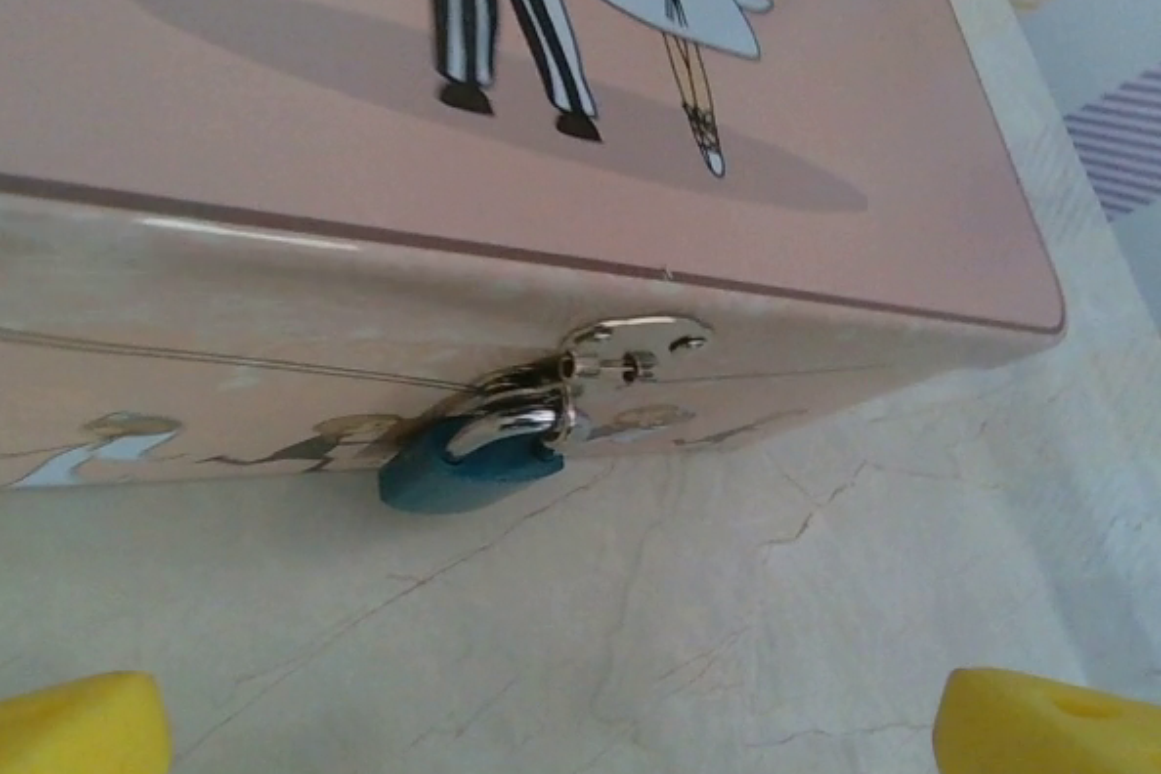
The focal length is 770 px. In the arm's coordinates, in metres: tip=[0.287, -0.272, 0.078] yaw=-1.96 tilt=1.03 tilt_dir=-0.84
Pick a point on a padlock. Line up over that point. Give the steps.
Padlock: pixel (473, 470)
Where the gripper would land: (356, 732)
Gap right in the picture ≈ 0.000 m
Gap up in the picture ≈ 0.038 m
Picture right, in the arm's axes = (cos(yaw), sin(yaw)) = (cos(-1.96), sin(-1.96)) = (-0.379, -0.925)
Picture up, in the arm's axes = (-sin(yaw), cos(yaw)) = (0.925, -0.379)
Move = gap right × picture right + gap up × picture up = 0.000 × (-0.379, -0.925) + 0.038 × (0.925, -0.379) = (0.035, -0.014) m
Target = tip + move = (0.287, -0.272) + (0.035, -0.014) = (0.322, -0.286) m
Distance to move = √(0.035² + (-0.014)²) = 0.038 m
Lined up already (within 0.02 m)? 0.038 ≥ 0.02, so no
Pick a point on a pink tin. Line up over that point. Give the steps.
Pink tin: pixel (223, 128)
Where the gripper would land: (356, 732)
Gap right in the picture ≈ -0.052 m
Gap up in the picture ≈ 0.040 m
Picture right, in the arm's axes = (cos(yaw), sin(yaw)) = (cos(-1.96), sin(-1.96)) = (-0.379, -0.925)
Picture up, in the arm's axes = (-sin(yaw), cos(yaw)) = (0.925, -0.379)
Move = gap right × picture right + gap up × picture up = -0.052 × (-0.379, -0.925) + 0.040 × (0.925, -0.379) = (0.057, 0.033) m
Target = tip + move = (0.287, -0.272) + (0.057, 0.033) = (0.344, -0.239) m
Distance to move = √(0.057² + 0.033²) = 0.066 m
Lined up already (within 0.02 m)? 0.066 ≥ 0.02, so no
